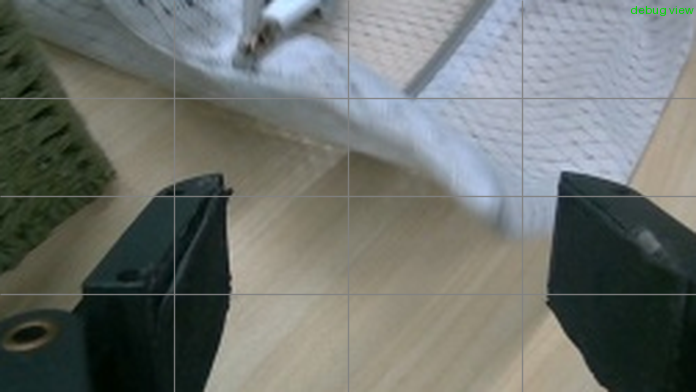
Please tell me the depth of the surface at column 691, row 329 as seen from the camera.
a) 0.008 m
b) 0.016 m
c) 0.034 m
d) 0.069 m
d)
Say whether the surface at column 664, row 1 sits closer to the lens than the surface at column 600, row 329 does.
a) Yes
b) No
b)
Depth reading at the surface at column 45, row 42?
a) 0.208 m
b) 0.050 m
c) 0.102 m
a)
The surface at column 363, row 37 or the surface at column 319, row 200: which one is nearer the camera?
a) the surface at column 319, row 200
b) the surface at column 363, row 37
a)
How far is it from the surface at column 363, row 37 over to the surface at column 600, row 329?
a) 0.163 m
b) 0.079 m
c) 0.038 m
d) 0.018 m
a)
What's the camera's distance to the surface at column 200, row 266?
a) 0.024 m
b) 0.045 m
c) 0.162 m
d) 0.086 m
d)
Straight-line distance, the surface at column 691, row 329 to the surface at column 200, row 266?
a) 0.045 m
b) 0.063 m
b)
